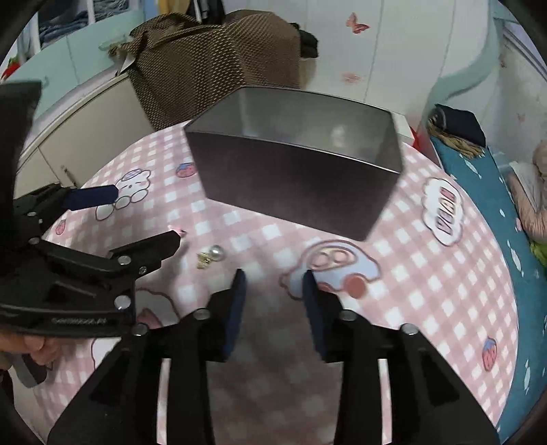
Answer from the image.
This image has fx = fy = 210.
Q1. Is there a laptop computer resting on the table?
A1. No, there is not.

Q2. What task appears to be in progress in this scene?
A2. Picking up small items from a table

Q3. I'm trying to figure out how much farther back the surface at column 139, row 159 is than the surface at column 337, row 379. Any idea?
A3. Roughly 5 inches

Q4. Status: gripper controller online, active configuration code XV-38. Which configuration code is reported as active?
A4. The active configuration code is XV-38.

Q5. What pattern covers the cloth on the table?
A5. Pink and white checks with cartoon-like prints

